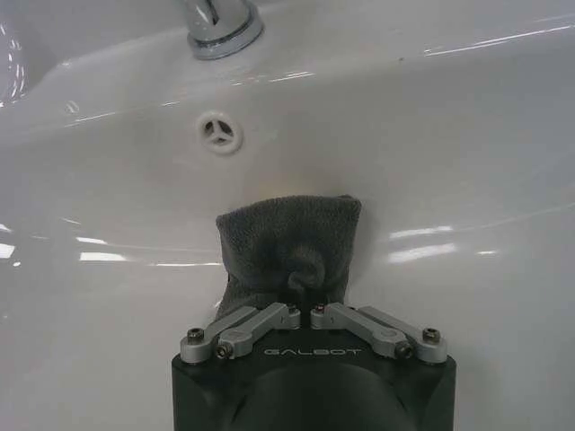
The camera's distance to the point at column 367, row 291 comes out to 8.8 inches.
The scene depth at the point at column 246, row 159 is 8.4 inches.
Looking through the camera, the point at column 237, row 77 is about 7.7 inches away.
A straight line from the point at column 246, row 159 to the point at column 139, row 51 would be 5.0 inches long.
